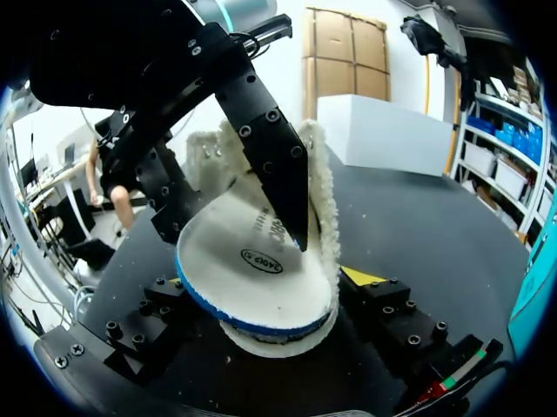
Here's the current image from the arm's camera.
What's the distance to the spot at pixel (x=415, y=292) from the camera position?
About 0.106 meters.
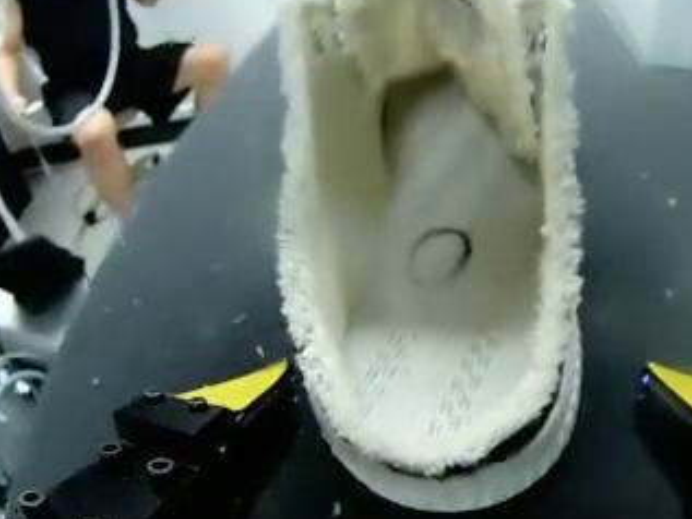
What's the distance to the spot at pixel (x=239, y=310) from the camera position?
About 0.181 meters.
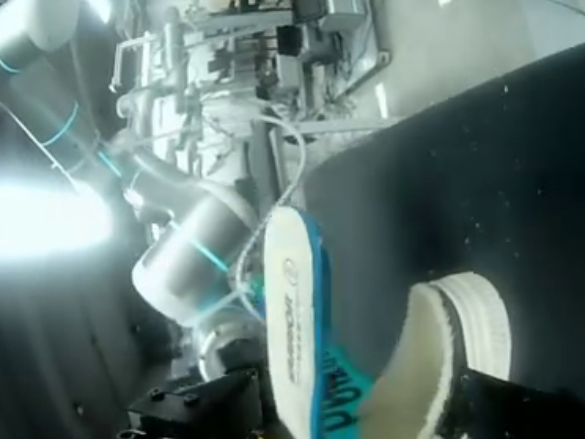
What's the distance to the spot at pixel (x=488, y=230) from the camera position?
About 0.205 meters.
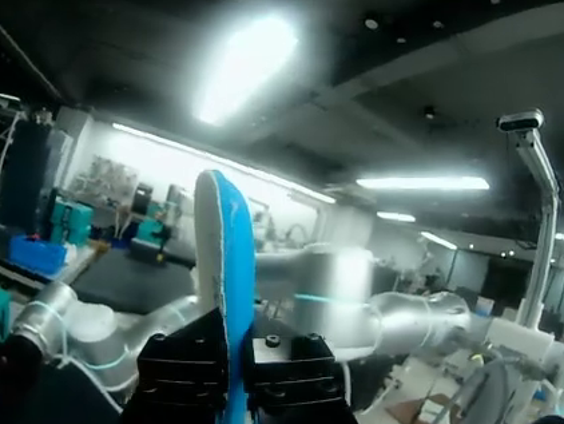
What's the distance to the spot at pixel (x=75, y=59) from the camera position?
About 3.482 meters.
